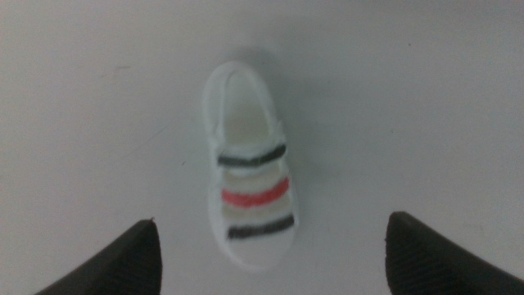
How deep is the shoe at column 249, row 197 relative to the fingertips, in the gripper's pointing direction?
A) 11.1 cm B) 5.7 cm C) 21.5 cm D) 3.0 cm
A
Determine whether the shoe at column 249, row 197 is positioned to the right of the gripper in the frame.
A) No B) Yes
A
